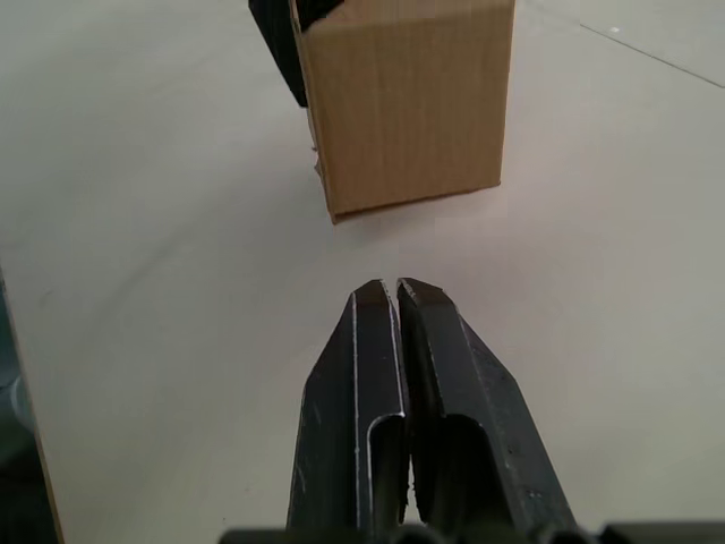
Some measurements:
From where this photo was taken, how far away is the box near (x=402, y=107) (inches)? 5.8 in
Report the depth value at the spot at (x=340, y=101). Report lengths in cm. 14.3 cm
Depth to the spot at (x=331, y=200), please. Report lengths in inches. 6.7 in
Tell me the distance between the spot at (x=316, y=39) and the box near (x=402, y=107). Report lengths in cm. 3.6 cm
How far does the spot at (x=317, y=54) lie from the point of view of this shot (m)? 0.133 m
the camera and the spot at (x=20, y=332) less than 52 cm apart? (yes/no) yes
